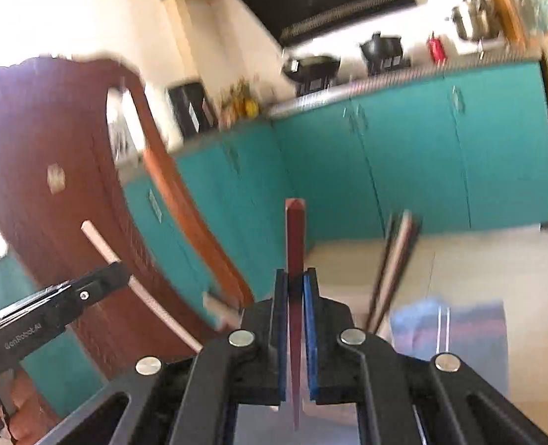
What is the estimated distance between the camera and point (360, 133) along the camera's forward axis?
1.244 metres

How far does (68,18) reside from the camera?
1.023 m

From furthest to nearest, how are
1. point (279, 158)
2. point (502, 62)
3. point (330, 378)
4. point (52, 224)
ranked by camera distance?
point (279, 158), point (502, 62), point (52, 224), point (330, 378)

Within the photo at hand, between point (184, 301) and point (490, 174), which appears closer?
point (184, 301)

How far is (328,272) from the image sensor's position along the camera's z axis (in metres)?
1.434

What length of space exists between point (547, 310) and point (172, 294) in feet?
3.614

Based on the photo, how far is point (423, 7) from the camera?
1.183m

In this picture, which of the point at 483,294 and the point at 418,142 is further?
the point at 418,142

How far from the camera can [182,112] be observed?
4.265 feet

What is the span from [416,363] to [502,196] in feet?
4.406

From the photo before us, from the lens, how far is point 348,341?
3.03 inches

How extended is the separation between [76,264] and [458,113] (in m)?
1.267

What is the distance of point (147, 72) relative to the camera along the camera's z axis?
1.437m

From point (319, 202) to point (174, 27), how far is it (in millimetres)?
1401

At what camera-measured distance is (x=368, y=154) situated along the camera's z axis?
4.174 ft

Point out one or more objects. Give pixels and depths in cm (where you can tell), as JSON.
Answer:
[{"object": "blue table cloth", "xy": [464, 320], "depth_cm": 36.9}, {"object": "dark red chopstick", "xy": [294, 235]}]

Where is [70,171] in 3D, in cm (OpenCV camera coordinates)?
(-27.0, -6.1, 33.1)

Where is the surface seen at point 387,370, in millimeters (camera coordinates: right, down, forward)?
(27, 37, 65)
